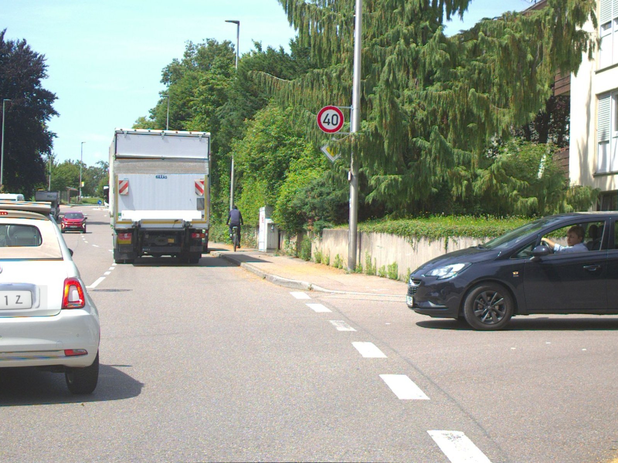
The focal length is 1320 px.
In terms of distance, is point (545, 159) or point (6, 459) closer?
point (6, 459)

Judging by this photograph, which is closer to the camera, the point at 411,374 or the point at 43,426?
the point at 43,426

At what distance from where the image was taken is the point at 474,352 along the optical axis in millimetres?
14135

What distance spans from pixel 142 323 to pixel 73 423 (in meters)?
8.07

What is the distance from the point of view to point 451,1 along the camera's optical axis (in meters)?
32.9

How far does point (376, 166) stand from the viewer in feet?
97.0

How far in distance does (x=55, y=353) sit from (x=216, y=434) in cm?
168

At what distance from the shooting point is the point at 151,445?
8.41 m

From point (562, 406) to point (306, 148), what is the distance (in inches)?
1204

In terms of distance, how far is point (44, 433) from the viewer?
8.84m

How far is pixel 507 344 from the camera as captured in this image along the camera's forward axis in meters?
15.0

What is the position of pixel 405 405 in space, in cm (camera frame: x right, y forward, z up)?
(74, 1016, -133)

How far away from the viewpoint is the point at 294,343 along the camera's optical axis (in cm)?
1492

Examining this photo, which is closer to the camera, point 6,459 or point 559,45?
point 6,459

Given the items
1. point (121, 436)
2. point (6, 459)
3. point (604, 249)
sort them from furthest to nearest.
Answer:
point (604, 249)
point (121, 436)
point (6, 459)

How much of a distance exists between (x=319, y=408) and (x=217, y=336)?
5.70m

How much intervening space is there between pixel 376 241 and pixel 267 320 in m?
10.2

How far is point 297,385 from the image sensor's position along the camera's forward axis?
1129cm

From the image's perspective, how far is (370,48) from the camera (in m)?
33.2

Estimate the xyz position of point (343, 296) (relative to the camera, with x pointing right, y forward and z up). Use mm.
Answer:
(596, 22831, -1106)

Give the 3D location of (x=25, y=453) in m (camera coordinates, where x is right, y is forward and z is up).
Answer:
(-1.75, 8.13, -1.36)

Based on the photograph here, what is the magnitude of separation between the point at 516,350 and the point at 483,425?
5.33m

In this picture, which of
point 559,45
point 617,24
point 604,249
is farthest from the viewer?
point 617,24
